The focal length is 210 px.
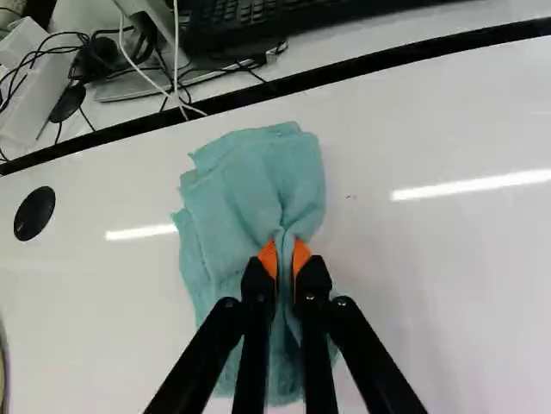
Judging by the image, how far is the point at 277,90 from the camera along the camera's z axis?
0.29 metres

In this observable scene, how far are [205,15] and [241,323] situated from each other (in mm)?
434

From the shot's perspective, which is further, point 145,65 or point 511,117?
point 145,65

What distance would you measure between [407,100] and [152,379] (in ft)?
1.34

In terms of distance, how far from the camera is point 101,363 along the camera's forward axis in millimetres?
215

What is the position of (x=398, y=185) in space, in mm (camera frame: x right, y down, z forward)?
(118, -30, 211)

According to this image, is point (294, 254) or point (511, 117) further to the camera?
point (511, 117)

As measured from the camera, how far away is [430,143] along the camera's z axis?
0.716 ft

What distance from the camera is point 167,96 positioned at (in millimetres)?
299

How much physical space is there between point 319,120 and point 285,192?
120mm

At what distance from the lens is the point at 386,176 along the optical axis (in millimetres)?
217

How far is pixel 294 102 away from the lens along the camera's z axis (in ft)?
0.90

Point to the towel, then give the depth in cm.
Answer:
(250, 194), 19.9 cm

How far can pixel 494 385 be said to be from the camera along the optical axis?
14.8 cm

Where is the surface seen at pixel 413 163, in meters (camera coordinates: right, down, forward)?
(0.137, -0.054, 0.215)

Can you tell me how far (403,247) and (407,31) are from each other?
29.0 cm

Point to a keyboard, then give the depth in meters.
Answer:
(250, 19), 0.290 meters

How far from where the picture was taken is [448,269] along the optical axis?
17.9 cm
